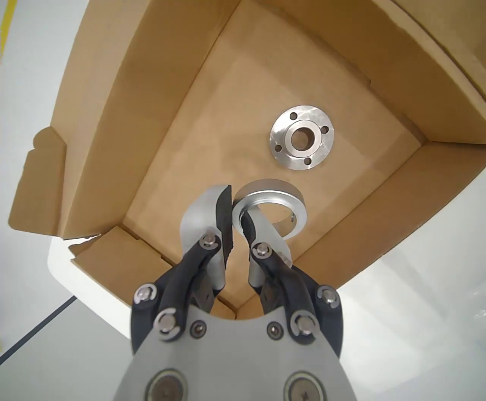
How wide is the metal flanged bushing at (313, 124), so I know how far to open the claw?
55mm
